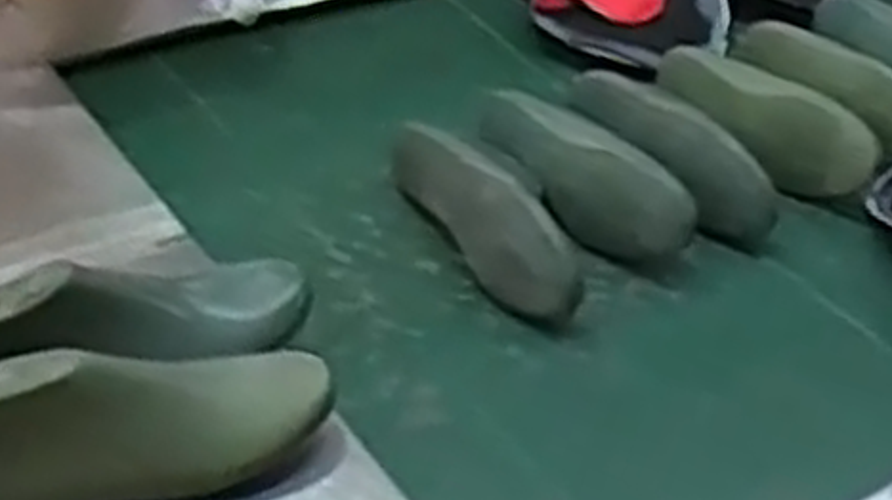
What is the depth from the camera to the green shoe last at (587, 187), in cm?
124.4
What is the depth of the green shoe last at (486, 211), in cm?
118.3
